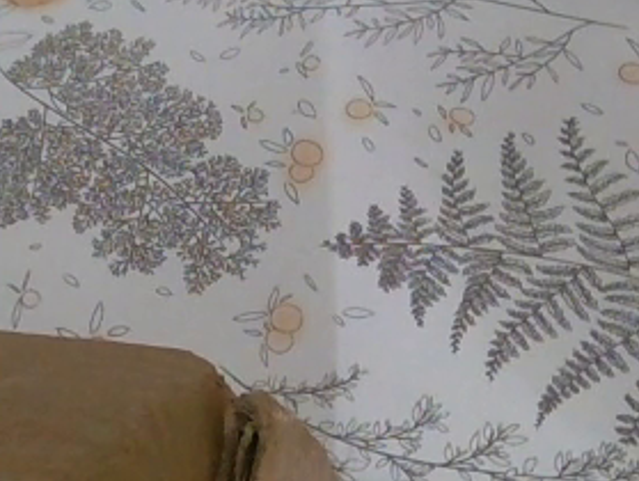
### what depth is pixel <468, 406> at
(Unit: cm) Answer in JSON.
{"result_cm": 26.7}

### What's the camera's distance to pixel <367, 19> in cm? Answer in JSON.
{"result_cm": 33.0}

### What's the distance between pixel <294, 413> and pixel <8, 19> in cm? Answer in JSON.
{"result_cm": 19.8}

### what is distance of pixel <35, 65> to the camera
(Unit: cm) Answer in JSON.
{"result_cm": 33.4}

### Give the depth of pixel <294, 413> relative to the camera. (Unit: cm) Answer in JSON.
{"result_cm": 26.9}

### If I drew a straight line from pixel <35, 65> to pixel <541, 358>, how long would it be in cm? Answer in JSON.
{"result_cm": 21.0}

